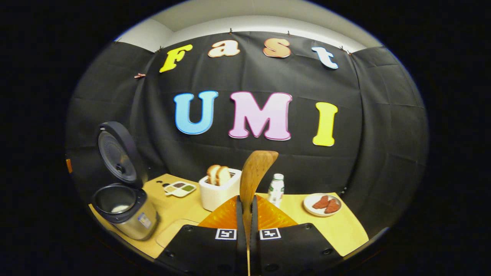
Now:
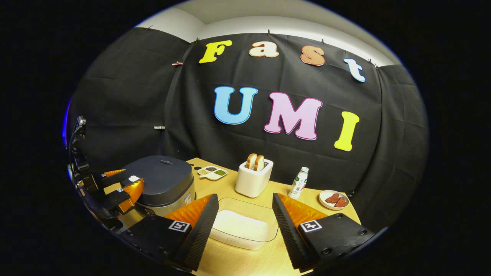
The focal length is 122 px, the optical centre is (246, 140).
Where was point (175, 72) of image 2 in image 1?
[137, 85]
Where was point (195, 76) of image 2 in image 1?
[156, 87]
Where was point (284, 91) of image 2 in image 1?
[246, 89]
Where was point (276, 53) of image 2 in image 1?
[237, 51]
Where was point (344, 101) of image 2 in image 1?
[316, 91]
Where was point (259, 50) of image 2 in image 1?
[219, 49]
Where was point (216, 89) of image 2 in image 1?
[175, 98]
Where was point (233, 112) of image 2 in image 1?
[194, 121]
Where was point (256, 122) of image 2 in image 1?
[221, 128]
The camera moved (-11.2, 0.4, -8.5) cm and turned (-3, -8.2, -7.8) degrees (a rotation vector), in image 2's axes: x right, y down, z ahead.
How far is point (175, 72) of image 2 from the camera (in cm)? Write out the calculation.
Same point in image 1: (137, 85)
Lens distortion: too large to triangulate
Estimated depth ≈ 78.6 cm
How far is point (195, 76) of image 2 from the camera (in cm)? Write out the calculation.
Same point in image 1: (156, 87)
Lens distortion: too large to triangulate
Estimated depth ≈ 86.1 cm
